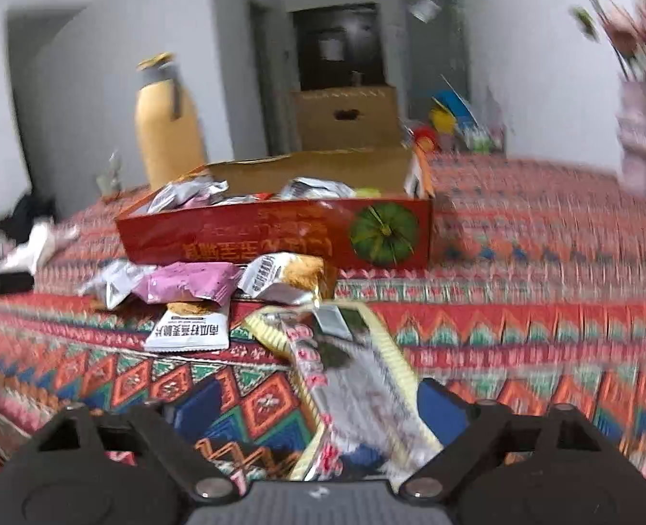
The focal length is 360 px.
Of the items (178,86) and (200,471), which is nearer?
(200,471)

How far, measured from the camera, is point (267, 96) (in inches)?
140.97

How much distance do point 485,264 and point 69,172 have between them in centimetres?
417.2

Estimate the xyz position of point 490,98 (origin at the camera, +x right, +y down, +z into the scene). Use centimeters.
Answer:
(110.1, -111.4, 201.5)

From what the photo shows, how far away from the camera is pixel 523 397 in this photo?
0.170 metres

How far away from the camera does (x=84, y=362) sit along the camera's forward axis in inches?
9.39

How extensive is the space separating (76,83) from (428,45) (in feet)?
10.854

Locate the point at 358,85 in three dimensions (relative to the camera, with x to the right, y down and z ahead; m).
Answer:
(0.468, -2.399, 4.404)

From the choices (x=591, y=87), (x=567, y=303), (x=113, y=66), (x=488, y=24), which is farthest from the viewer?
(x=113, y=66)

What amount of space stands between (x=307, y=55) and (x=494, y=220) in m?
4.805

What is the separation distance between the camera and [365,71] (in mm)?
4295

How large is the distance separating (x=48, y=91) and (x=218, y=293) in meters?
4.199

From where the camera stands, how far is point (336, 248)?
0.310 m

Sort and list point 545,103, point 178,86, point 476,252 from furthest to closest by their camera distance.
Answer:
point 545,103 > point 178,86 > point 476,252

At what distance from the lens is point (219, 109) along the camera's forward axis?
2680 mm

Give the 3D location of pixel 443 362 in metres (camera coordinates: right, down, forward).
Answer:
(0.075, 0.060, 0.206)

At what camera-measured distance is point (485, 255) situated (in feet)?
1.056

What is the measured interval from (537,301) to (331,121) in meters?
1.128

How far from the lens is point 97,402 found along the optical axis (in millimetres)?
198

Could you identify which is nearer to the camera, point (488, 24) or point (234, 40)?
point (488, 24)

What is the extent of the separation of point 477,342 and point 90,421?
21.9cm

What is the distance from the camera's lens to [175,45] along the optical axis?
241.9cm

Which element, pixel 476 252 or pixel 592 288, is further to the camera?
pixel 476 252
